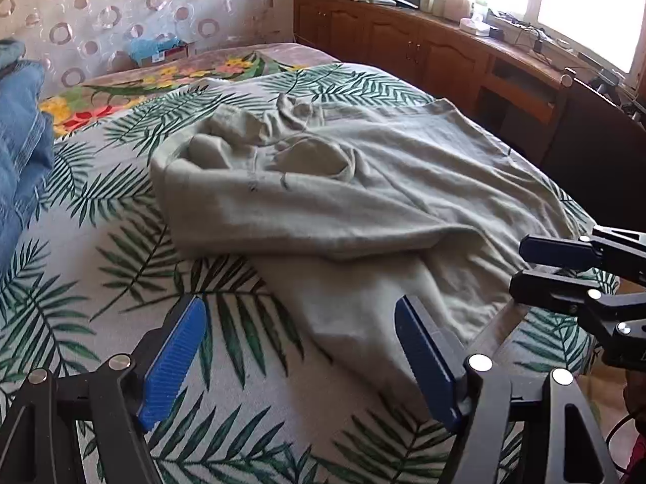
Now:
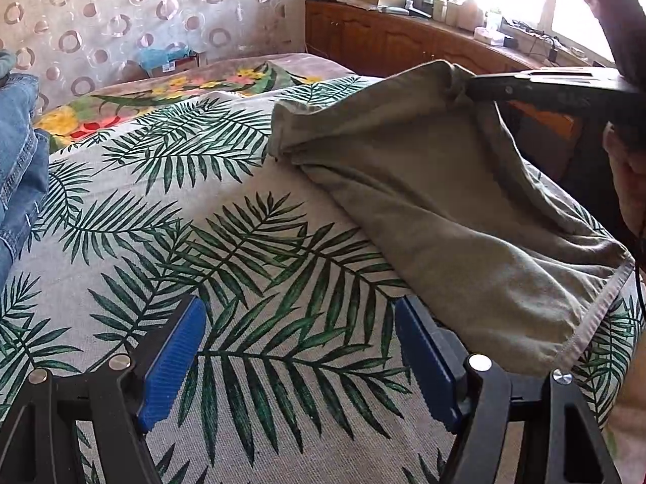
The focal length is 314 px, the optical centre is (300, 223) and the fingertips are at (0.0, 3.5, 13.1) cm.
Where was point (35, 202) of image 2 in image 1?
[42, 177]
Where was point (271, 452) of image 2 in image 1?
[259, 375]
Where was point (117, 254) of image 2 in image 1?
[122, 216]
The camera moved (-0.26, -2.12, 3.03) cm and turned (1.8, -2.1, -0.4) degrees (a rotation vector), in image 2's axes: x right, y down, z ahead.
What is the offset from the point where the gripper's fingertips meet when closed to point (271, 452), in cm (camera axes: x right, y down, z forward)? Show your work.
Same point in image 1: (259, 375)
Lens distortion: too large to triangulate
Depth: about 11.3 cm
Right of the camera: about -1.3 cm
Down from the camera: about 10.3 cm
From the fingertips = (right, down, depth) - fingertips = (-1.3, 10.3, 11.3) - (0.0, 3.5, 13.1) = (-1.3, 6.8, -1.8) cm
Would the fingertips close on that exact spot? no
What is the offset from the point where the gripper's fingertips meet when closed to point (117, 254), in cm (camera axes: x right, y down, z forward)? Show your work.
Same point in image 1: (122, 216)
Lens distortion: too large to triangulate
Depth: about 19.3 cm
Right of the camera: about -12.9 cm
Down from the camera: about 2.2 cm
From the fingertips = (right, down, depth) - fingertips = (-12.9, 2.2, 19.3) - (0.0, 3.5, 13.1) = (-12.9, -1.3, 6.2) cm
Would the fingertips close on that exact spot? no
